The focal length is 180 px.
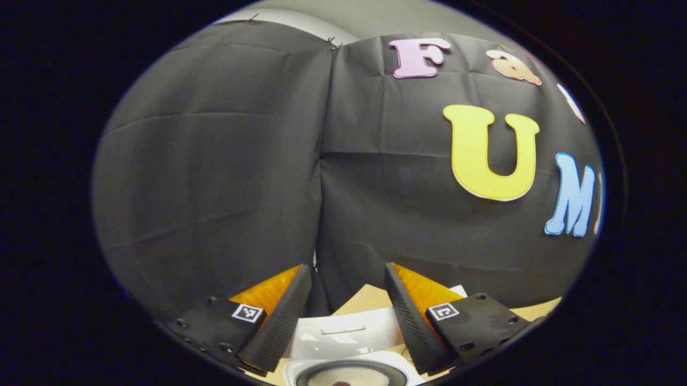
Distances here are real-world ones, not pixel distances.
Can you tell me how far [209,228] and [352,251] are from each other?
0.60 metres

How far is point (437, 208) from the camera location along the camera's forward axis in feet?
1.70

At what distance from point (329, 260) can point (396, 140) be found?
0.71 metres

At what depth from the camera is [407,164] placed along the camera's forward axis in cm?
56.0

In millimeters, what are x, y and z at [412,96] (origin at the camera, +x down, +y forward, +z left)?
(-414, 505, -253)

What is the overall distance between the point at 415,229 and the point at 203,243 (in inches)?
30.22

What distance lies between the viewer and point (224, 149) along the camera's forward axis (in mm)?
452

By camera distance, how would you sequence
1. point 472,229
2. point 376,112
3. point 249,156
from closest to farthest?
point 472,229 → point 249,156 → point 376,112

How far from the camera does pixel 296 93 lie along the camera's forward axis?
0.59 meters

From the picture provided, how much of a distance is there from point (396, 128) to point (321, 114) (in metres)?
0.36

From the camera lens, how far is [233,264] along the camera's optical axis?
1.687 feet

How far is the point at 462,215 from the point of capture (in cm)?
46.7

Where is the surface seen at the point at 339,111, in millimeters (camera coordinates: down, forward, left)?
(-423, 688, 23)

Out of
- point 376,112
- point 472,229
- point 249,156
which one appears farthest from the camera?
point 376,112

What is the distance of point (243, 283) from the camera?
1.784 ft

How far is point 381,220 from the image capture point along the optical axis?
64.1cm

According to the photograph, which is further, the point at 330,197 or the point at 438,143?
the point at 330,197

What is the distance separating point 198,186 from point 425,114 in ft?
2.67

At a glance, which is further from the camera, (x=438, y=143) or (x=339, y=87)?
(x=339, y=87)

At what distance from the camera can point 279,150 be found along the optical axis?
0.61 m

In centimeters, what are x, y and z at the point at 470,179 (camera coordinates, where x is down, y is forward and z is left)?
(-5.5, 43.6, -39.9)

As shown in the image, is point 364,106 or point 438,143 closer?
point 438,143

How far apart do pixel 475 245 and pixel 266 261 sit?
2.665ft
